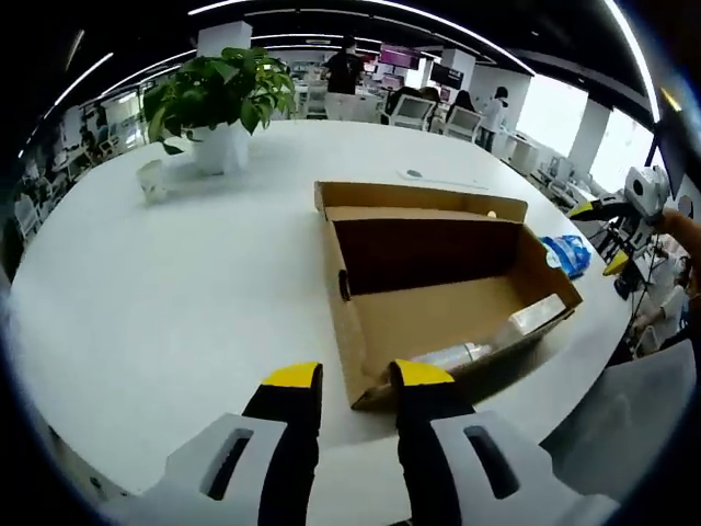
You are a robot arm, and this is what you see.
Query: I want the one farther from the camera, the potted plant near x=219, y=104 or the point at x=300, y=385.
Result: the potted plant near x=219, y=104
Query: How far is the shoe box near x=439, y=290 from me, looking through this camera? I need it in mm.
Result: 285 millimeters
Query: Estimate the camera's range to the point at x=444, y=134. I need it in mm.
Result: 2738 millimeters
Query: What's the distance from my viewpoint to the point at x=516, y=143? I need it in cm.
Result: 356.3 centimeters
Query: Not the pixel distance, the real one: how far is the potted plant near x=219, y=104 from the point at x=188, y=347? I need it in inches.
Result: 16.1 inches
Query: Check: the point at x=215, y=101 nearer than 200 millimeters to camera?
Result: no
